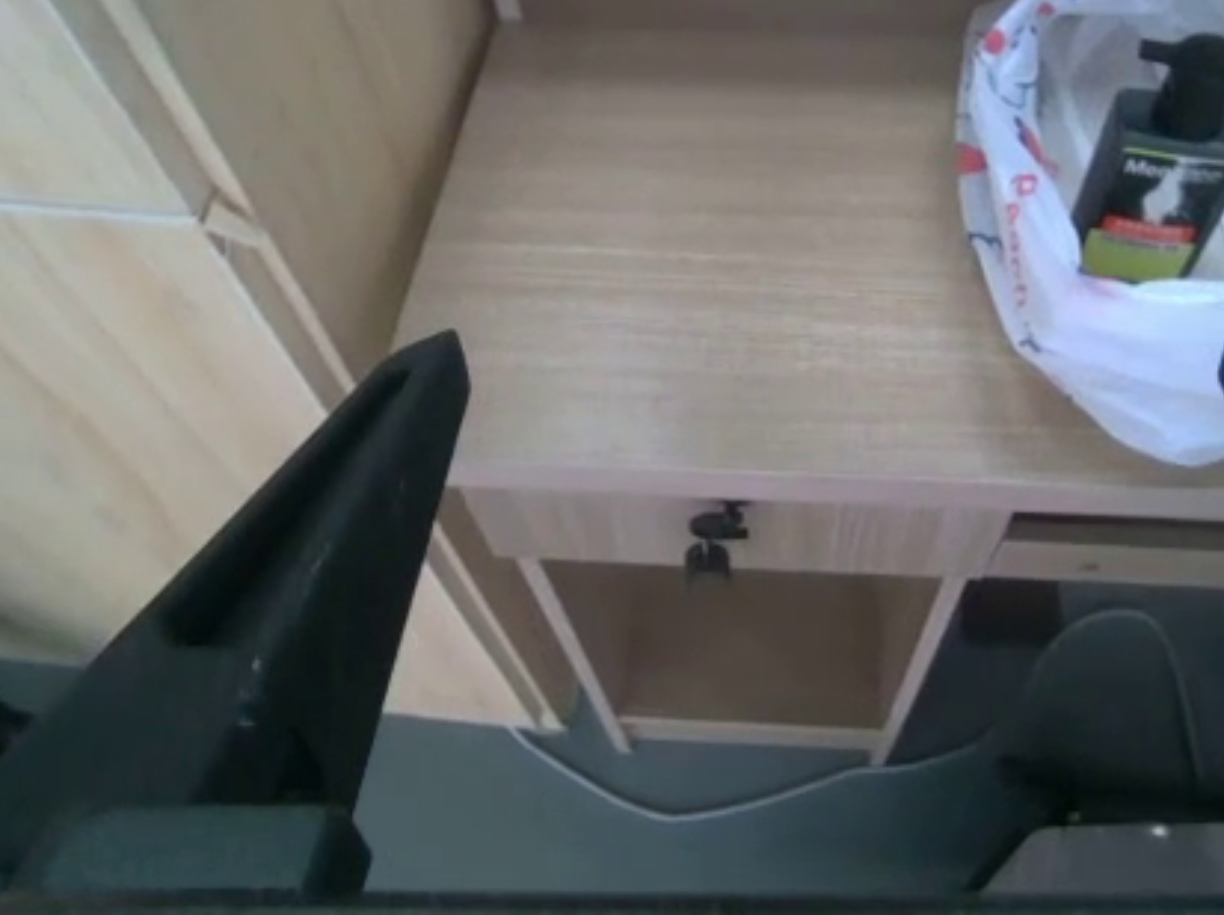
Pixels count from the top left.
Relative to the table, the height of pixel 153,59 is 169 millimetres.
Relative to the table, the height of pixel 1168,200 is 64 millimetres.
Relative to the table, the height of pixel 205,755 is 318 millimetres.
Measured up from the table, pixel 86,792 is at 318 millimetres.
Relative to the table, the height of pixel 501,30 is 0 millimetres.
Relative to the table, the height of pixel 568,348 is 0 millimetres.
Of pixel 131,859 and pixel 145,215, pixel 131,859 is higher.
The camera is 392 millimetres above the table.
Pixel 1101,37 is 25 millimetres above the table.
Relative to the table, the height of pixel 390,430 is 301 millimetres.
